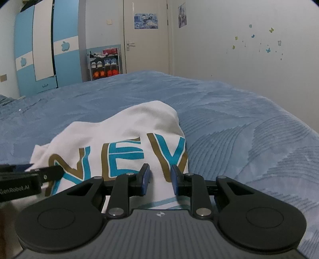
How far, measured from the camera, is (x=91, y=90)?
66.3 centimetres

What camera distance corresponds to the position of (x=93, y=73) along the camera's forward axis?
205.2cm

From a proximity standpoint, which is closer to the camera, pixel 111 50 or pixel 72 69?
pixel 72 69

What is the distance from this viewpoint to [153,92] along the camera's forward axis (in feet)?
1.491

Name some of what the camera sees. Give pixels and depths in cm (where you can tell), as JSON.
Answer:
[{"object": "bedspread", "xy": [239, 129], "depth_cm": 21.4}, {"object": "sweatshirt", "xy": [129, 124]}, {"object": "door", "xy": [145, 40], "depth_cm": 220.3}, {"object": "white wall", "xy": [249, 69], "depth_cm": 102.4}, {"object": "blue wardrobe", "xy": [40, 50]}]

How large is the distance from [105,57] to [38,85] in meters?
1.131

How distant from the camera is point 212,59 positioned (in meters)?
1.460

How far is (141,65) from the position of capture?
237.5 centimetres

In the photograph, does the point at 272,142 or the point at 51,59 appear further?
the point at 51,59

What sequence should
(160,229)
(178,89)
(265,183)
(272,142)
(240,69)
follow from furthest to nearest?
(240,69) → (178,89) → (272,142) → (265,183) → (160,229)

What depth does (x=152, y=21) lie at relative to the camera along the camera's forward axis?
208.4 cm

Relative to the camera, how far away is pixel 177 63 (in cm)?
224.3

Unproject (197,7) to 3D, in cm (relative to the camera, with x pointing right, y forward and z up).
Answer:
(49.1, 138.9, 164.7)

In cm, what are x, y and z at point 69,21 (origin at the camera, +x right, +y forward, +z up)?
(-121.0, 130.1, 151.3)

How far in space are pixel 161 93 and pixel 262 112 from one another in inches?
11.07

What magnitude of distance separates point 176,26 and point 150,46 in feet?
1.945

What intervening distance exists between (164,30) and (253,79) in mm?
1961

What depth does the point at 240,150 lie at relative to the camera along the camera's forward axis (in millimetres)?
176
